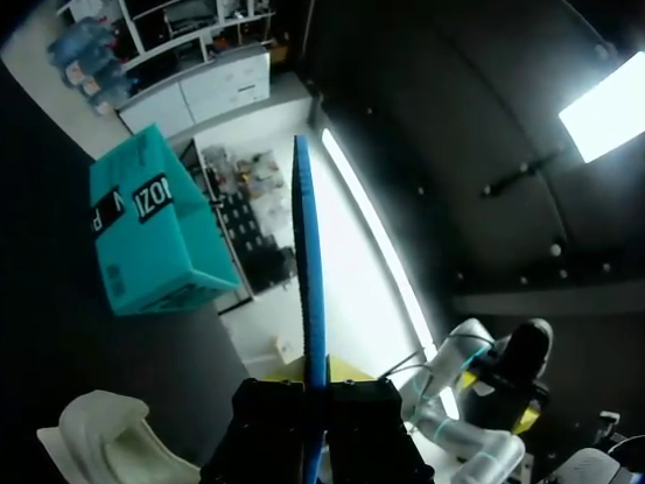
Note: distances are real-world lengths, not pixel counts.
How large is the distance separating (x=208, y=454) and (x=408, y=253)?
3.269 metres

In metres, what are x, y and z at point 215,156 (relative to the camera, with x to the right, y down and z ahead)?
(-1.559, -1.275, 3.229)

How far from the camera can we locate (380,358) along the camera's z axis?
309.4 centimetres

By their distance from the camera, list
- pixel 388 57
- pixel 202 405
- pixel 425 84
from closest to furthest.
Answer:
pixel 202 405
pixel 425 84
pixel 388 57

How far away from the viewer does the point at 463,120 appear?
1982mm

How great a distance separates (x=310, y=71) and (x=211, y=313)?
3.999 m

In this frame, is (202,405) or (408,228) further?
(408,228)

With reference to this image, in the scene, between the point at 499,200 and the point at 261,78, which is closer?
the point at 499,200

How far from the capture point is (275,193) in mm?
3424

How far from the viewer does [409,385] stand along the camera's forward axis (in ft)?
1.910

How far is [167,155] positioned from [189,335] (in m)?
0.414

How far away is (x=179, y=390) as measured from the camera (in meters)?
0.326

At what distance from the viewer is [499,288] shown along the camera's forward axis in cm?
212.0

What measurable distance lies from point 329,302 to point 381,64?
324.4cm

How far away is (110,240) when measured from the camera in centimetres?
26.9

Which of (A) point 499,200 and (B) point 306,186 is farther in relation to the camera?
(A) point 499,200

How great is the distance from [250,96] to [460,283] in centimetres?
384.0

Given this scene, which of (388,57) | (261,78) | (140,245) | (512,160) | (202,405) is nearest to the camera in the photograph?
(140,245)

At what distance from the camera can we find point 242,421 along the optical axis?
5.9 centimetres

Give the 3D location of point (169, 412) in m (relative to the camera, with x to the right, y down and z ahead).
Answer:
(-0.240, 0.258, 0.259)

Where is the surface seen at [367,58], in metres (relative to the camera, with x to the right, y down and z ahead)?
(0.616, -2.532, 2.658)

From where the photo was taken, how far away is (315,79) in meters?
3.319

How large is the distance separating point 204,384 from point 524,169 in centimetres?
233.6
